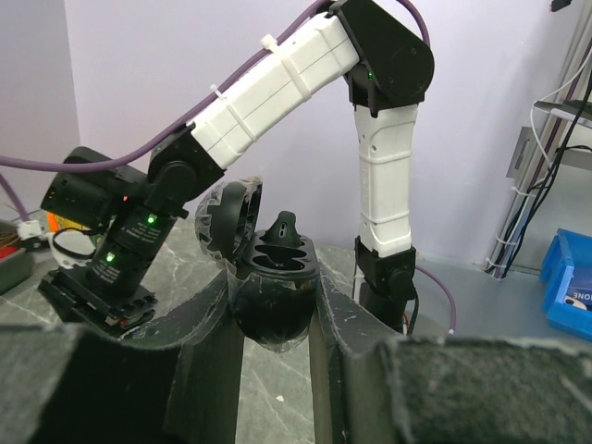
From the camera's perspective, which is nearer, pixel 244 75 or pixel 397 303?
pixel 244 75

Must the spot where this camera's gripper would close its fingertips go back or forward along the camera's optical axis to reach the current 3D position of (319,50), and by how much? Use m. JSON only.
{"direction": "forward", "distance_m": 0.197}

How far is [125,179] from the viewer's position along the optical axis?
35.6cm

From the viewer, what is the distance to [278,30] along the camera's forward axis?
0.71 m

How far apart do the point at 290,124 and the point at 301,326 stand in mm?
728

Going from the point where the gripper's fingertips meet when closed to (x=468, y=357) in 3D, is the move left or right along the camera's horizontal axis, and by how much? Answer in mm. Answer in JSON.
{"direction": "right", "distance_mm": 22}

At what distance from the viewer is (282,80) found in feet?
1.15

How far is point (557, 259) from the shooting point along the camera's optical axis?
0.70 m

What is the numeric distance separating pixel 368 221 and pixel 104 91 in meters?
0.71

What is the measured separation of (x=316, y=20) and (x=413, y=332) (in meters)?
0.46

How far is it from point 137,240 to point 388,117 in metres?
0.30

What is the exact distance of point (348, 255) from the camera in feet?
2.55

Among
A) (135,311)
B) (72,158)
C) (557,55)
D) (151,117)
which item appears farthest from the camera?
(151,117)

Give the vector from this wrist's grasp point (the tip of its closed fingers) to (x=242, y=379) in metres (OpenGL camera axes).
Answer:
(-0.001, -0.004, 0.099)

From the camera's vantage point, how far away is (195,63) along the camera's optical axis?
764mm

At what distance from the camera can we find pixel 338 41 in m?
0.35

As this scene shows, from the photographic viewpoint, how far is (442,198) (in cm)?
77.4

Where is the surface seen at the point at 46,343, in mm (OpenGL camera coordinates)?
(-23, -11, -33)

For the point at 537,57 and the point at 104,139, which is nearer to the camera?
the point at 537,57

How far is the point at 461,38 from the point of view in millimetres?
656

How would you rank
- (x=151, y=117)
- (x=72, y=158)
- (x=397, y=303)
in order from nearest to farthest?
(x=72, y=158) < (x=397, y=303) < (x=151, y=117)

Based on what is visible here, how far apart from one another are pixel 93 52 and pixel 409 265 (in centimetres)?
80.7

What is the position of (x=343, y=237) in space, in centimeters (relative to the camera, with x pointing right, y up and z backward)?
(11.4, -3.0, -84.9)

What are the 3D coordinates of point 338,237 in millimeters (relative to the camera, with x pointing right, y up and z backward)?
(101, -30, -851)

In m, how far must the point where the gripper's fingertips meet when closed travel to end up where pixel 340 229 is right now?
0.70

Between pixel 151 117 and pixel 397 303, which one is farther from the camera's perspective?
pixel 151 117

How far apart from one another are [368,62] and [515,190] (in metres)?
0.53
